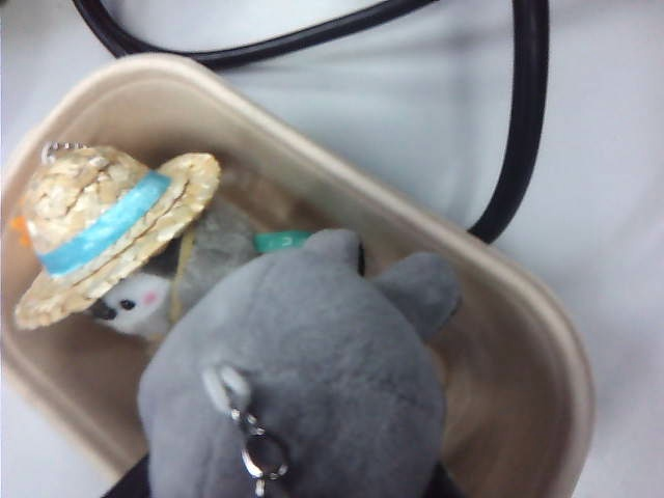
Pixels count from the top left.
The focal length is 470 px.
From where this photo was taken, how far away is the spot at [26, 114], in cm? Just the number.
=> 21.3
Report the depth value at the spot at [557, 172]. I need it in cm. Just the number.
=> 16.3
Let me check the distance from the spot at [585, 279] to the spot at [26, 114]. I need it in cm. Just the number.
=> 24.0
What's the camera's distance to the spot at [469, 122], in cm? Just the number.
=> 17.1
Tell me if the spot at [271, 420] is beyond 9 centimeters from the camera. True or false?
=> False
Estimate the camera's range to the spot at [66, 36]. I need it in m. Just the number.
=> 0.213
